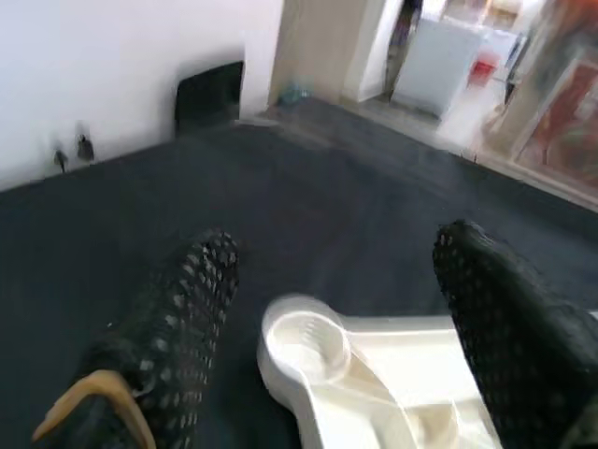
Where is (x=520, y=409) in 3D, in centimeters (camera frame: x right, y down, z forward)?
(3.8, 3.2, 6.4)

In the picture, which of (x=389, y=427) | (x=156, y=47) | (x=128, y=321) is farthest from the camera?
(x=156, y=47)

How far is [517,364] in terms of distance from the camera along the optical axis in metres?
0.064

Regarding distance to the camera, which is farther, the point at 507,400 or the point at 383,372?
the point at 383,372

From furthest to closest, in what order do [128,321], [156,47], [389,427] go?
[156,47] → [389,427] → [128,321]

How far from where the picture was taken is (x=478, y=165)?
0.809 metres

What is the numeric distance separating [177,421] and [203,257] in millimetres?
32

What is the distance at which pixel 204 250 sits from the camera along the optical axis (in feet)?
0.272

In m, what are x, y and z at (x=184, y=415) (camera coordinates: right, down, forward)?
(-0.019, 0.033, 0.063)

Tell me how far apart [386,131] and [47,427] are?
34.38 inches

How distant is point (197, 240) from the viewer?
3.36 inches

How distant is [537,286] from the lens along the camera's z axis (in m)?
0.066

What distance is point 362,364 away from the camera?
0.261m

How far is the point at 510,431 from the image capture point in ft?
0.218

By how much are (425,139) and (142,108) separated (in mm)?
665

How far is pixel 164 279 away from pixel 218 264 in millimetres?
17

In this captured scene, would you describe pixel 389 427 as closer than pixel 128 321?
No

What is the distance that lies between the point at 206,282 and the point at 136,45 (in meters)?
0.901

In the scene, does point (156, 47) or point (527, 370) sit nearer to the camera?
point (527, 370)

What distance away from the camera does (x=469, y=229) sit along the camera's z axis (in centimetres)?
8.9

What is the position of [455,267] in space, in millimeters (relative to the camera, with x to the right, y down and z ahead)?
(36, 11, 87)

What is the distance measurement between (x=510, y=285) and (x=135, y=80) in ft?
3.077

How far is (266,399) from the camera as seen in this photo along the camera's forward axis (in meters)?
0.236
